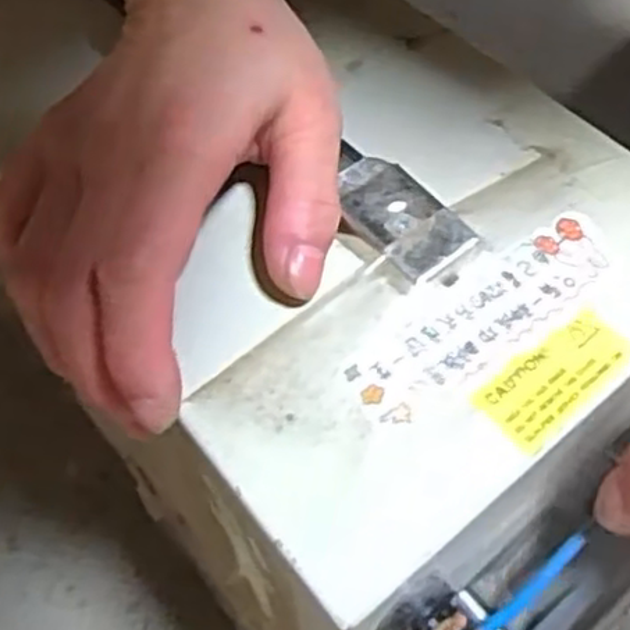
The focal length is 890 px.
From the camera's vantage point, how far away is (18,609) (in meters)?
0.334

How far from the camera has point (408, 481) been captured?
0.204m

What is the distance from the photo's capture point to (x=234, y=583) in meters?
0.303

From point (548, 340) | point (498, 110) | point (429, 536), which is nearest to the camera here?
point (429, 536)

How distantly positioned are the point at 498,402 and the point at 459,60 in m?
0.123

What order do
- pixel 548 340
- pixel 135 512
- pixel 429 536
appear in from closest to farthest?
1. pixel 429 536
2. pixel 548 340
3. pixel 135 512

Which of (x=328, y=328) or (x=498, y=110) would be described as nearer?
(x=328, y=328)

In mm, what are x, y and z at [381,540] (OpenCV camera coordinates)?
(14, 45, 197)

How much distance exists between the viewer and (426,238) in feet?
0.751

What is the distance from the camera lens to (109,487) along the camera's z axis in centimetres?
35.3

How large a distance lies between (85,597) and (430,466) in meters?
0.178

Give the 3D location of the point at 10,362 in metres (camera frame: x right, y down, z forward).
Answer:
(-0.125, 0.017, 0.381)

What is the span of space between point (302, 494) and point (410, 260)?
0.206ft

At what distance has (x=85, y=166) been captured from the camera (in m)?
0.228

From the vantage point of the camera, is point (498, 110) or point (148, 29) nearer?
point (148, 29)

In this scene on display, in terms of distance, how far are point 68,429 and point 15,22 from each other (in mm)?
159

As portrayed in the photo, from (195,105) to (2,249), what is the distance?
0.065 m

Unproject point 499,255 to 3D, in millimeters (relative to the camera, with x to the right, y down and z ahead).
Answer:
(49, -16, 234)

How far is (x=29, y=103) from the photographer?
10.79 inches

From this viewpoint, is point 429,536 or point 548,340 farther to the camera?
point 548,340

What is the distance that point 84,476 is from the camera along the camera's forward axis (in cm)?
35.6

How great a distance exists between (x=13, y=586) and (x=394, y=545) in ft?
0.629

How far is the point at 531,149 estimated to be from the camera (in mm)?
256
